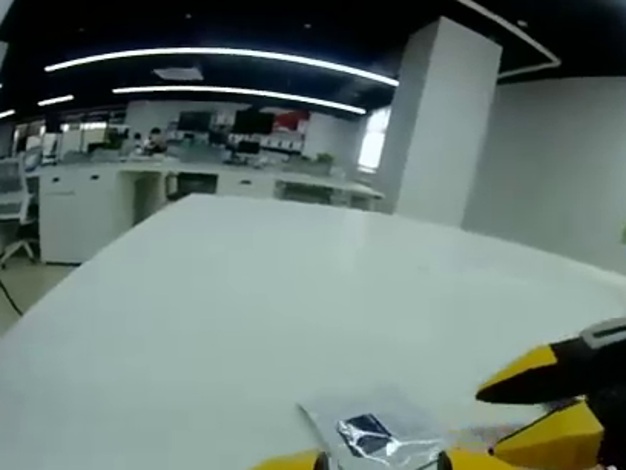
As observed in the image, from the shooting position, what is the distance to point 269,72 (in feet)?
14.781

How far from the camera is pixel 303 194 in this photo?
106.45 inches

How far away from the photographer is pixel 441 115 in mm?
2582

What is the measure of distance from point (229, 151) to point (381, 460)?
498.1cm

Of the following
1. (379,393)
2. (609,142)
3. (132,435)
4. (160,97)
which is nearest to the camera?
(132,435)

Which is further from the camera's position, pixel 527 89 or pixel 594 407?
pixel 527 89

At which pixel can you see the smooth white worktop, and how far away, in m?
(180,347), 0.170 m

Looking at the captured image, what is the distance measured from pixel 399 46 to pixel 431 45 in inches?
38.89

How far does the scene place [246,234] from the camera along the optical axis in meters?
0.443

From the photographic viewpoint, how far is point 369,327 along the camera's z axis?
229mm

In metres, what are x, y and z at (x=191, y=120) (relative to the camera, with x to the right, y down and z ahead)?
(-1.931, -1.827, 4.630)

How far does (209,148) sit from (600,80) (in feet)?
15.851

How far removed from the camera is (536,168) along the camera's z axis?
253.1cm

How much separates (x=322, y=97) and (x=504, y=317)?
496.7 centimetres

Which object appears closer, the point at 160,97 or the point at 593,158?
the point at 593,158

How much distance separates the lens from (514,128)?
9.302 feet

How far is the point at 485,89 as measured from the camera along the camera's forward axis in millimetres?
2556

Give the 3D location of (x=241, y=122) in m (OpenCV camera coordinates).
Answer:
(-1.117, -1.724, 4.675)
